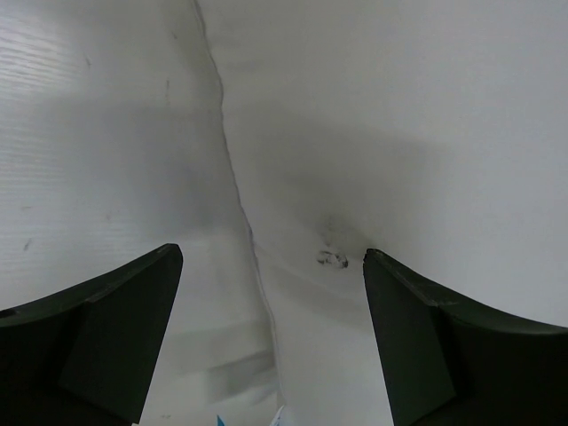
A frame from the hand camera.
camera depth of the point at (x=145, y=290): 114 mm
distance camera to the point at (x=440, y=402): 77 mm
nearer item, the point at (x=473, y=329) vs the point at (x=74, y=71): The point at (x=473, y=329)
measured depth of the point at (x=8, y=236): 211 mm
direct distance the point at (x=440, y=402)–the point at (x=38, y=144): 231 mm
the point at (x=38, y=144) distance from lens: 200 mm
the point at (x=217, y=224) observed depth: 270 mm
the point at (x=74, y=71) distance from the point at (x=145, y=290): 153 mm
